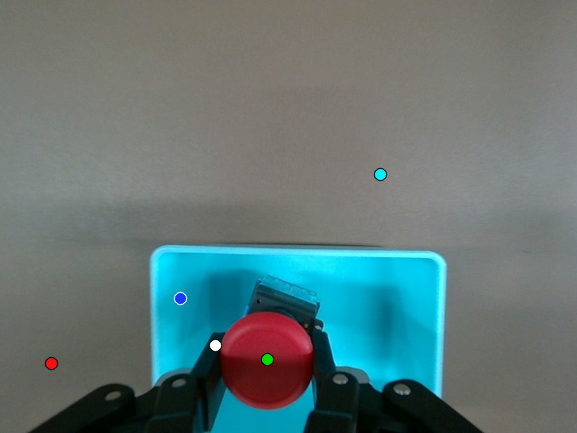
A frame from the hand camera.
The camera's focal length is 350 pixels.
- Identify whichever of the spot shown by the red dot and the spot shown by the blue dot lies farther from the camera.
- Farther: the spot shown by the red dot
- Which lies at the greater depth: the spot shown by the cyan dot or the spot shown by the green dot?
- The spot shown by the cyan dot is deeper.
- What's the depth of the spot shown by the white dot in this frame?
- That's 14.6cm.
